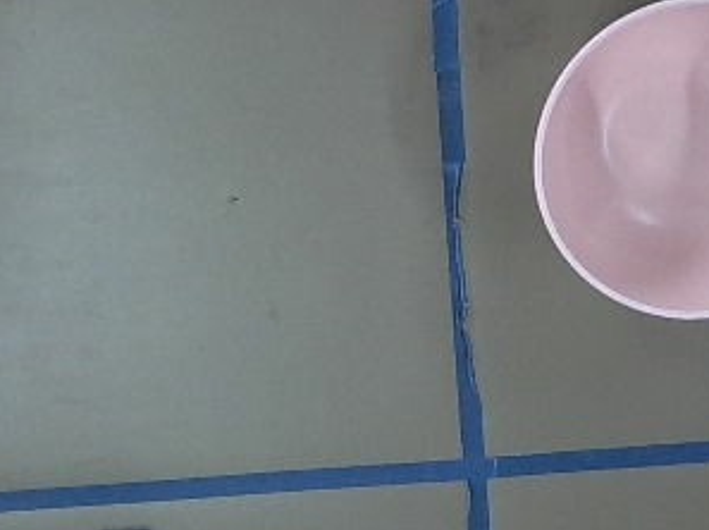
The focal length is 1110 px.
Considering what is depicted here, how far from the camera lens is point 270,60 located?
0.44 metres

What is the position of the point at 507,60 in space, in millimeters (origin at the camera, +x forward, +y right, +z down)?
(441, 62, -82)

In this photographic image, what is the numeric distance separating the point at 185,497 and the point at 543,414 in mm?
162

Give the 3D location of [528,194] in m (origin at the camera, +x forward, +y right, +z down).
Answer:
(0.457, 0.072, -0.029)

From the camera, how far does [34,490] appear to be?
1.665 ft

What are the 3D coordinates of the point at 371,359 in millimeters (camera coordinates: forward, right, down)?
(481, 7, 40)

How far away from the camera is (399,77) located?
444mm

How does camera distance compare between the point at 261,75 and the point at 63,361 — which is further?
the point at 63,361

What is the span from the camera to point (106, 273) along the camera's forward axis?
47.5 centimetres

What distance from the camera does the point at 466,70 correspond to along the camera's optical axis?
443mm

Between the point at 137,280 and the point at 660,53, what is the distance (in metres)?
0.23

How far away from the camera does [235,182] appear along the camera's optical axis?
18.13 inches

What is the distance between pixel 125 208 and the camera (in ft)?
1.53

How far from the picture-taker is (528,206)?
0.46 m

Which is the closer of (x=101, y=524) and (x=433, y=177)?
(x=433, y=177)

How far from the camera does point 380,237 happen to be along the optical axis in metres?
0.47

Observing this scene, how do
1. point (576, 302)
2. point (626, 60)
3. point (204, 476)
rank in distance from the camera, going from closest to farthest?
point (626, 60)
point (576, 302)
point (204, 476)

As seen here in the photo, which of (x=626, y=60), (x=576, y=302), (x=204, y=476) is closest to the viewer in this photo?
(x=626, y=60)

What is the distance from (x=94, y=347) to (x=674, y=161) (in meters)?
0.26

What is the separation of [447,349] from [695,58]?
159mm

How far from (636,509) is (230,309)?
0.650 feet

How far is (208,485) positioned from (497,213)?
0.17 meters

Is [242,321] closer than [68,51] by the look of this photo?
No
